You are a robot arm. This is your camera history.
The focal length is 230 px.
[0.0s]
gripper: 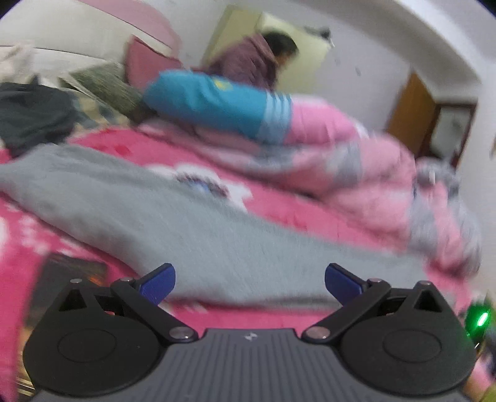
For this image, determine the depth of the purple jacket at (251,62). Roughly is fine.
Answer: The purple jacket at (251,62) sits about 0.85 m away.
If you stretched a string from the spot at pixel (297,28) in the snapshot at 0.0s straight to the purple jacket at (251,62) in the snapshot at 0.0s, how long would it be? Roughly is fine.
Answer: roughly 1.48 m
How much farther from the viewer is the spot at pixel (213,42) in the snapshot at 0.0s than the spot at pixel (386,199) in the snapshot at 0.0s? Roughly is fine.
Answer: Just about 1.10 m.
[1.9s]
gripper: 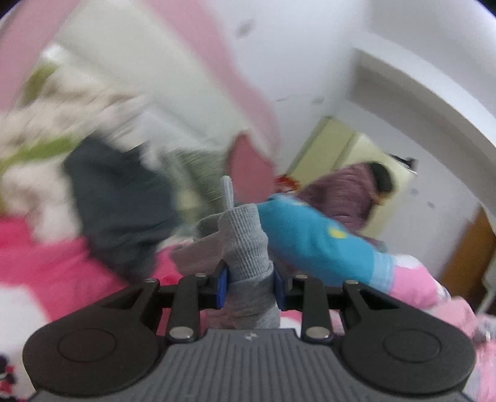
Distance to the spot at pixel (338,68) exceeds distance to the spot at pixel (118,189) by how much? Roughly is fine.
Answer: Around 1.30 m deeper.
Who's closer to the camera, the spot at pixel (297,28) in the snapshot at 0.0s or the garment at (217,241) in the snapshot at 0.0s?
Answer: The garment at (217,241) in the snapshot at 0.0s sits closer.
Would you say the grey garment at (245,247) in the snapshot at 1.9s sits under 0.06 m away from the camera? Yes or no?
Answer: no
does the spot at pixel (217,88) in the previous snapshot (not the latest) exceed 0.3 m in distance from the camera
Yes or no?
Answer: yes
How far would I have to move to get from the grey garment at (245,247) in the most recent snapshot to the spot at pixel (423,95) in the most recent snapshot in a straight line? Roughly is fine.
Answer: Somewhere around 2.53 m.
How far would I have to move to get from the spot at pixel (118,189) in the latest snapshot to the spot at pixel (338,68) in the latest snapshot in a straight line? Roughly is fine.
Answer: It's about 2.06 m.
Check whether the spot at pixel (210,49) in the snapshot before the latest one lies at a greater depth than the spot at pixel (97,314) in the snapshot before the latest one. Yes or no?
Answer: yes
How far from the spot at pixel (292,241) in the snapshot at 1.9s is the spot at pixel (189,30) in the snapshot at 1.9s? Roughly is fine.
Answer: About 0.67 m.
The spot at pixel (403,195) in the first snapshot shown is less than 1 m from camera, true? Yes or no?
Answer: yes
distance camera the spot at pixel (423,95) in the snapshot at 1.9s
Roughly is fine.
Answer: I'd estimate 1.58 m.
